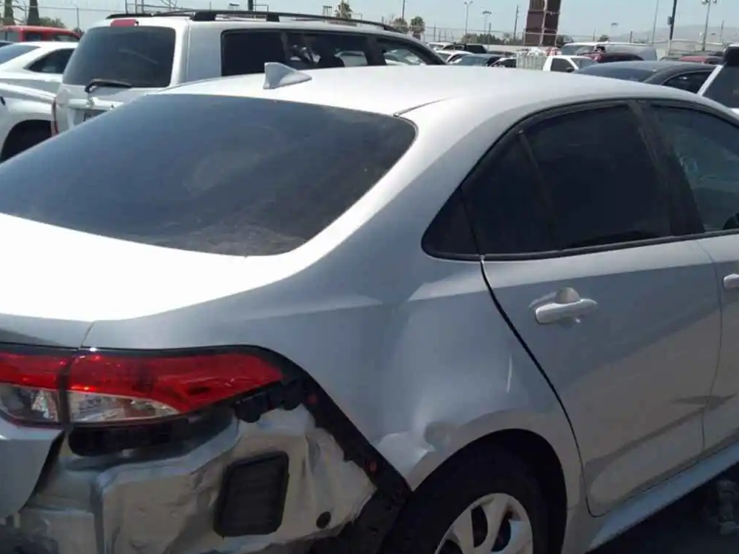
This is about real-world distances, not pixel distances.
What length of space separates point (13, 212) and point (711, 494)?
9.32 ft

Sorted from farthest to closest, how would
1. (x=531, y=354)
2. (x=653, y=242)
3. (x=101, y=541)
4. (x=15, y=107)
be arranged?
(x=15, y=107) → (x=653, y=242) → (x=531, y=354) → (x=101, y=541)

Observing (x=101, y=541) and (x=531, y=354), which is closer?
(x=101, y=541)

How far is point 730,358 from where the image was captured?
388 centimetres

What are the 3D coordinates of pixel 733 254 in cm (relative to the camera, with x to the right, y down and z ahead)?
(128, -8, 387)

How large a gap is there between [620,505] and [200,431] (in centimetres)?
166

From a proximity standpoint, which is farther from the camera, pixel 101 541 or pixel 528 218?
pixel 528 218

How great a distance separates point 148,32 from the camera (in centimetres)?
838

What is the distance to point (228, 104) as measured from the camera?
11.5 feet

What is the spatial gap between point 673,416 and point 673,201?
72cm

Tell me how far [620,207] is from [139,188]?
1.50 m

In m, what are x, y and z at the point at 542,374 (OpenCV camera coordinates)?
(0.47, 0.27, 3.02)

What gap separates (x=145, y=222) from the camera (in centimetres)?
287

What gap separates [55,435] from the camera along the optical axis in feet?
7.66

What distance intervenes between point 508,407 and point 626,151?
3.87 ft

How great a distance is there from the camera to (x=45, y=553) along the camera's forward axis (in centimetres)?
237

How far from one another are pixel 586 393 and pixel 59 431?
1.53 meters

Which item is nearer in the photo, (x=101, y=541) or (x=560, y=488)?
(x=101, y=541)

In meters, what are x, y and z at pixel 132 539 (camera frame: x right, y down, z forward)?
(-0.50, 0.55, 2.33)

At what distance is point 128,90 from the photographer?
8.24 m

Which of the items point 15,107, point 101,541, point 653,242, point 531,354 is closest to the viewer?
point 101,541

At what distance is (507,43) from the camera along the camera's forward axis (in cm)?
6242

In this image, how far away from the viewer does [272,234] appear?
2750 mm
